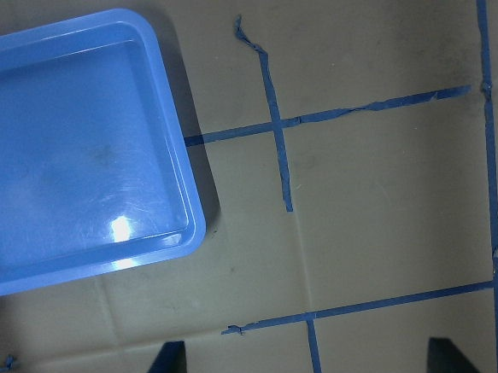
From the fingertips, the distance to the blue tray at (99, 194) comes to 37.5 cm.
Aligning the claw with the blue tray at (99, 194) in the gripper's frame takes 21.6 cm to the left and 3.7 cm up.
